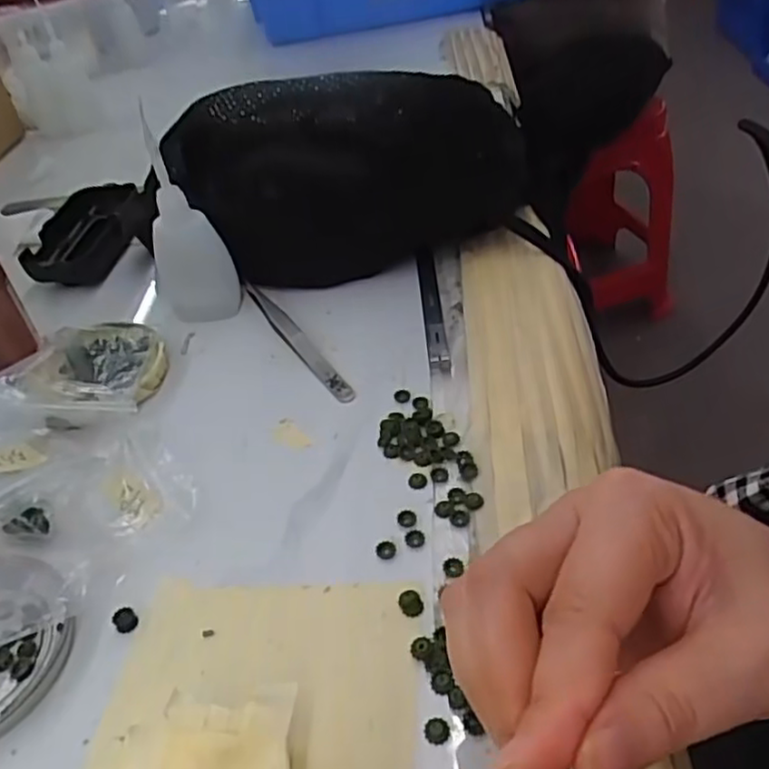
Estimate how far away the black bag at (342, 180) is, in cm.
44.0
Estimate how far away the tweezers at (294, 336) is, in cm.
39.6
